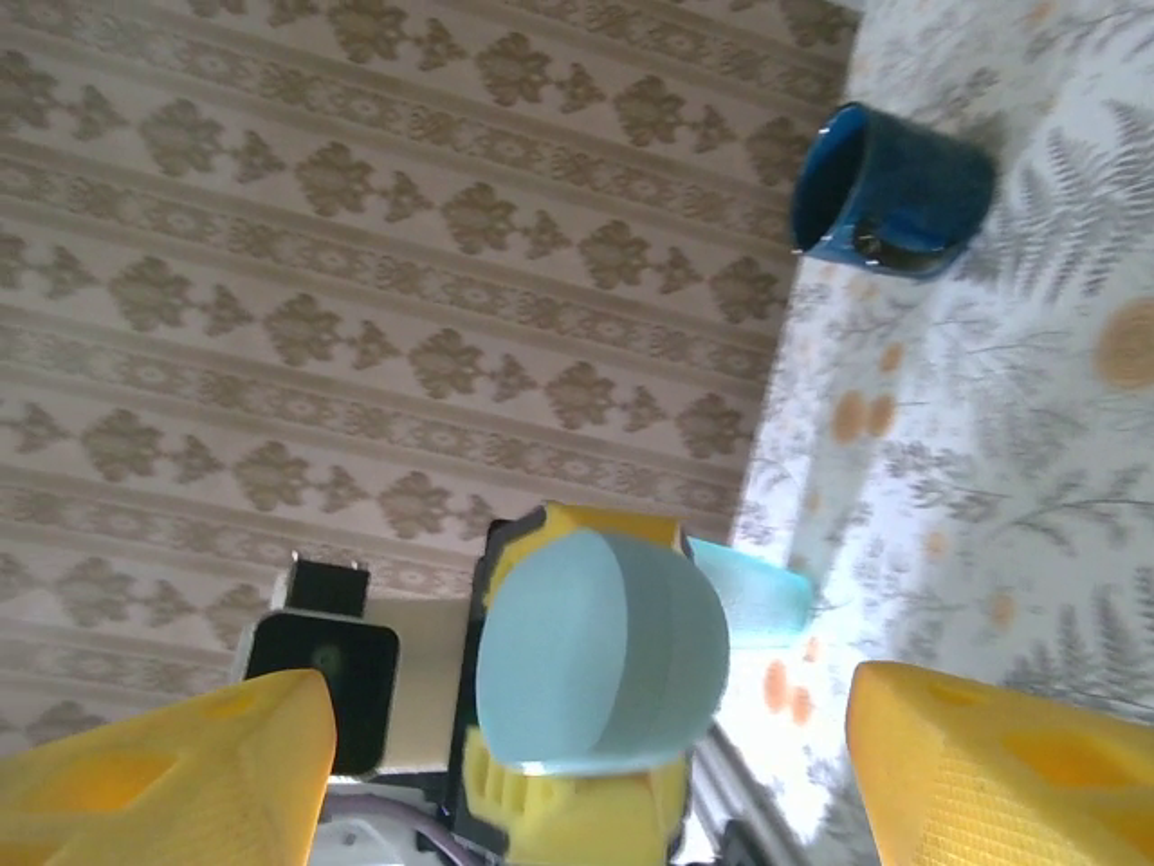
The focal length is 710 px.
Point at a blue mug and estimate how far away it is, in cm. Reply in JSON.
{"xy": [891, 193], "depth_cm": 38.1}
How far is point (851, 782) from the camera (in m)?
0.406
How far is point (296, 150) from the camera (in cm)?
63.8
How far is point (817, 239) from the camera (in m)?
0.445
